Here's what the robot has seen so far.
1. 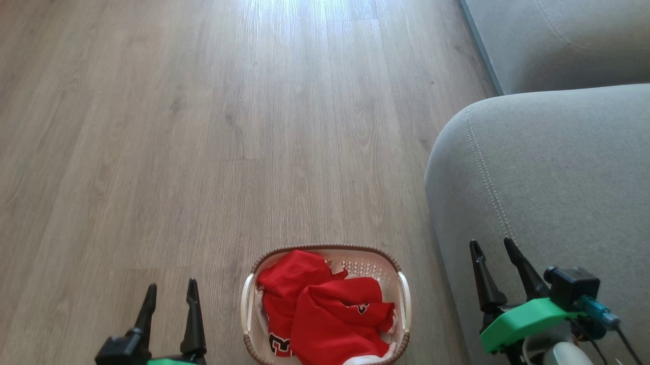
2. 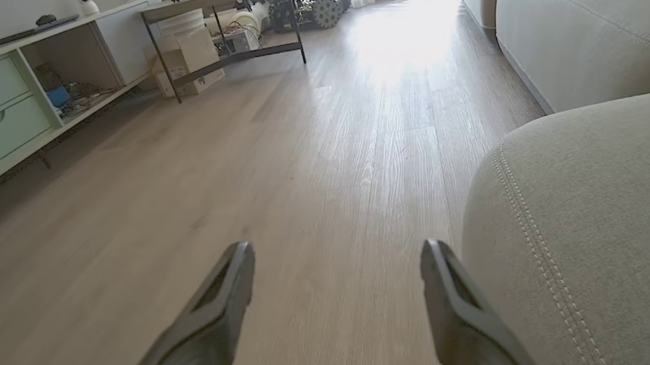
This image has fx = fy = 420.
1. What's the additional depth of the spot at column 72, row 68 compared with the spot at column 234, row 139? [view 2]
The spot at column 72, row 68 is 0.53 m farther back.
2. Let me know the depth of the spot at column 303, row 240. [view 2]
The spot at column 303, row 240 sits about 0.97 m away.
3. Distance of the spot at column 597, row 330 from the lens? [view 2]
0.24 m from the camera.
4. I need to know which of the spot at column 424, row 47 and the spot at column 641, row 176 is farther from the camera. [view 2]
The spot at column 424, row 47, it's more distant.
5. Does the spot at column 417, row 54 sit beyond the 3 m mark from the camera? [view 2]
No
